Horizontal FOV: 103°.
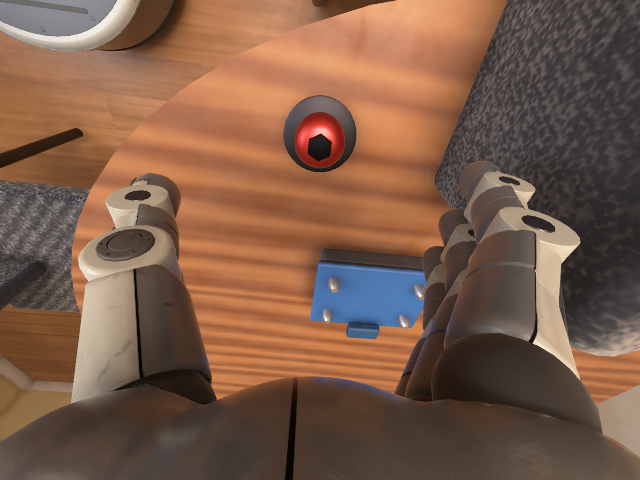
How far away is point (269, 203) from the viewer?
33.7cm

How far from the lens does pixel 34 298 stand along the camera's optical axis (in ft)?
2.718

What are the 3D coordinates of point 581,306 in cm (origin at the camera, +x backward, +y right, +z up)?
(-13.9, 14.2, -3.6)

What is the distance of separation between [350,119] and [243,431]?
0.929ft

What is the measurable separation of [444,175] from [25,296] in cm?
123.9

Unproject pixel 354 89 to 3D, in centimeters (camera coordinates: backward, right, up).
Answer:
(-25.7, 3.5, 15.1)

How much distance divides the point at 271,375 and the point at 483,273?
2.206 feet

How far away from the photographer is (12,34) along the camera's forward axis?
2.054ft

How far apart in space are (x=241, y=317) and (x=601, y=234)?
1.598ft

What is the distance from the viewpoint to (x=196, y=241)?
0.377 metres

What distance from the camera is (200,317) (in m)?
0.490

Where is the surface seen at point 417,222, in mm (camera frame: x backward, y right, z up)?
(-353, 135, 24)

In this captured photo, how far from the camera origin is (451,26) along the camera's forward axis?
22.7 centimetres

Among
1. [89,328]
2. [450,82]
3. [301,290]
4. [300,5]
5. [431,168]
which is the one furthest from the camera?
[300,5]

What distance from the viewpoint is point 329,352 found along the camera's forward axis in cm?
56.4

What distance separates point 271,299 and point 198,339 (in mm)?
389

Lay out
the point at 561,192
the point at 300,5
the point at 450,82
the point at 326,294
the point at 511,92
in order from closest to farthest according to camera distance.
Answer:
the point at 561,192 < the point at 511,92 < the point at 450,82 < the point at 326,294 < the point at 300,5

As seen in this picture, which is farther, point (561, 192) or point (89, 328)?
point (561, 192)

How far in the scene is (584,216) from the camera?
14.0 centimetres

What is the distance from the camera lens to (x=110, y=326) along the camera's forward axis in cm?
6.8

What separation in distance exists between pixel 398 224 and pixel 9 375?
3.458 meters

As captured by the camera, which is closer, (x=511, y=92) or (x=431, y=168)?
(x=511, y=92)

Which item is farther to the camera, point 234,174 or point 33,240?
point 33,240
